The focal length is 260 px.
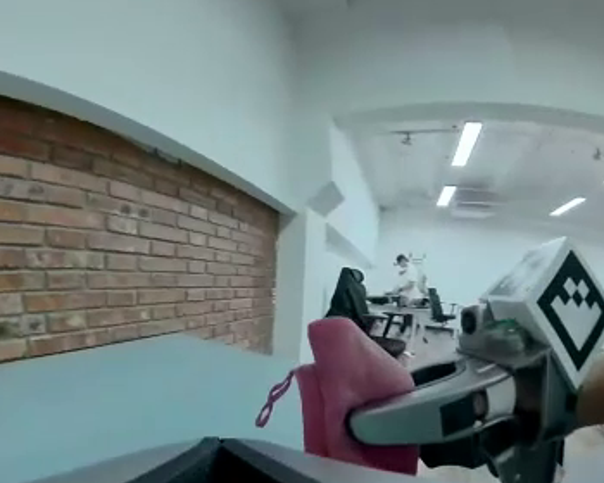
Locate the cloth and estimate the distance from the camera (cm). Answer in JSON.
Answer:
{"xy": [358, 394], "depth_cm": 15.1}

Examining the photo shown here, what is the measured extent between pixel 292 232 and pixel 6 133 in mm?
1526

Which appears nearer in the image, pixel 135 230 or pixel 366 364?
pixel 366 364

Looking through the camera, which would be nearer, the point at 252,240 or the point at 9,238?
the point at 9,238

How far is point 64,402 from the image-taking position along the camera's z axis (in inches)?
9.96

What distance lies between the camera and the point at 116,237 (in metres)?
0.671

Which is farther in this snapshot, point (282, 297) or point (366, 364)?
point (282, 297)

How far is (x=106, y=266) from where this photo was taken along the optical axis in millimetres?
626

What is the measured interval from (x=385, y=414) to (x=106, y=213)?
2.725 feet

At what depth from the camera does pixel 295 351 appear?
5.358 ft

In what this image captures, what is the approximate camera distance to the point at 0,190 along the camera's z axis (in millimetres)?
365

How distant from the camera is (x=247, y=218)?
1.418 metres

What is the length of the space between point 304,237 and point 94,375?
1.449 metres

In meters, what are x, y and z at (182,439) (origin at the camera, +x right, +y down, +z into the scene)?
(-0.150, 0.268, 0.261)

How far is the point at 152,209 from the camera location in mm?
819

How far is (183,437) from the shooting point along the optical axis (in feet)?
0.872

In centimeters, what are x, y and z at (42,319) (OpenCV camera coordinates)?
(-63.8, 16.3, 41.9)

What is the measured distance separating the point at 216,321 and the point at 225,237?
40.6cm
